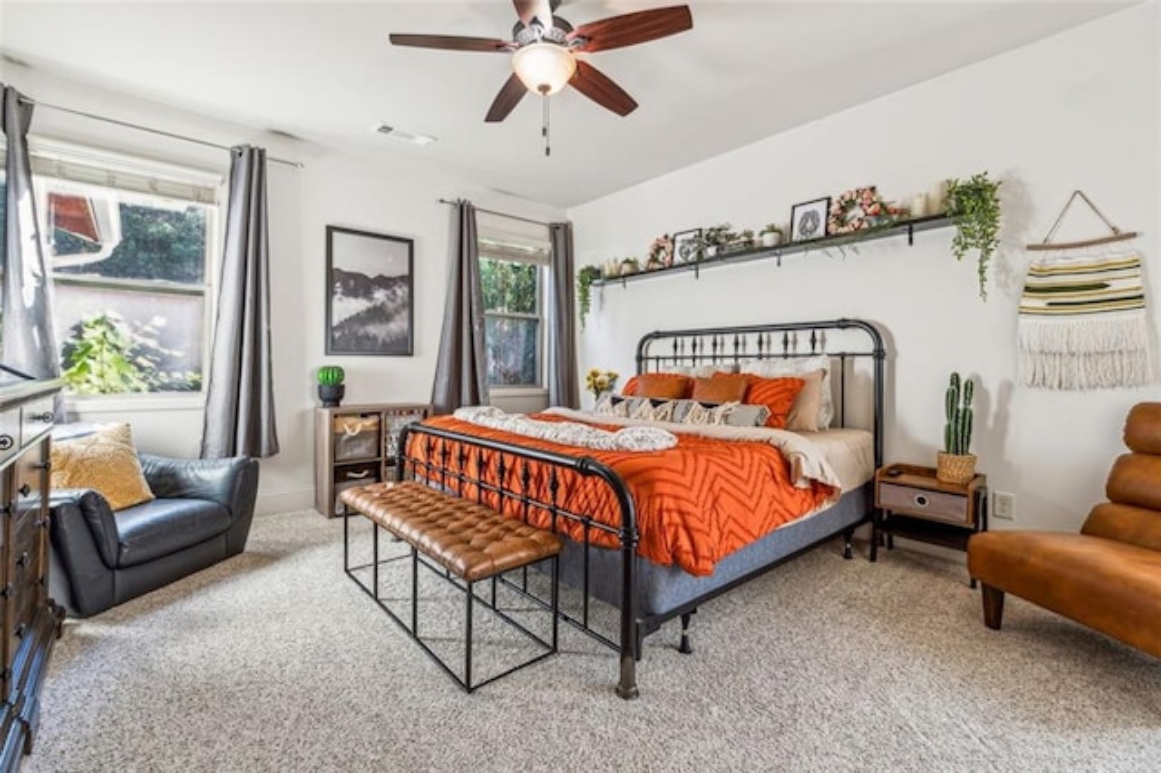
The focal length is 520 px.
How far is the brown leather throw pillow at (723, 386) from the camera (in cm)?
347.9
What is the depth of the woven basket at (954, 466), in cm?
271.7
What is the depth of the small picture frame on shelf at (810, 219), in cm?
364.2
